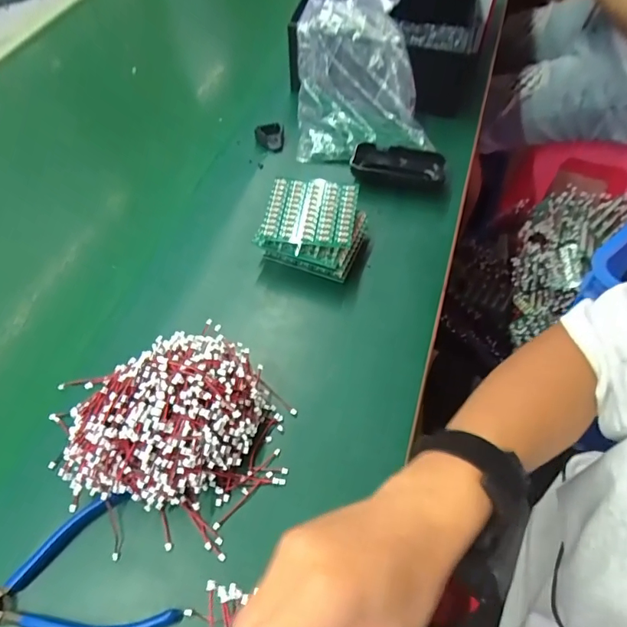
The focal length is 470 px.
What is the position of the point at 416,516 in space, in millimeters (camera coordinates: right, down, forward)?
(53, 104, 235)

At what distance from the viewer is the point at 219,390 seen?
1.177 ft

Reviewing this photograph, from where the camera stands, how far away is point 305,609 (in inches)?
7.56

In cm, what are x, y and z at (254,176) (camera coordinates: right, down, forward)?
(-6.9, -16.2, 58.2)

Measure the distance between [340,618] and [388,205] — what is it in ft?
1.480

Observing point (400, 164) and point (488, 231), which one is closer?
point (400, 164)

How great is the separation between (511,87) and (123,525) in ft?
3.787

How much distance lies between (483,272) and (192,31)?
0.886 m

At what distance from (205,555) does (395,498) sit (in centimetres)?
17.1

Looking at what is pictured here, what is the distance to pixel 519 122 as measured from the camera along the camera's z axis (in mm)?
1062

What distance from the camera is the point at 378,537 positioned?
0.715ft

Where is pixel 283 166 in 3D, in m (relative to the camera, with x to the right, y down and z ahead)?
(-0.035, -0.179, 0.598)

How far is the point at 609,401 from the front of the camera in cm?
32.5

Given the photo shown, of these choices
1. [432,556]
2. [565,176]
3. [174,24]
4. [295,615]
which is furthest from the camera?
[565,176]

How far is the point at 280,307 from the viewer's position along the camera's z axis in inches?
18.71

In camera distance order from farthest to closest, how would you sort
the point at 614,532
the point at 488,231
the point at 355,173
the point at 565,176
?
the point at 565,176 → the point at 488,231 → the point at 355,173 → the point at 614,532

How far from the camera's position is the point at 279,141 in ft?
2.012

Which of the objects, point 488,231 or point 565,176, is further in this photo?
point 565,176

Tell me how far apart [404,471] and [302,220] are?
0.282m

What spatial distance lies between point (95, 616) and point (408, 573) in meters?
0.238

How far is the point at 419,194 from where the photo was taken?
1.847 feet

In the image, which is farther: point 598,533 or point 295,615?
point 598,533

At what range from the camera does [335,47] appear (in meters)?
0.601
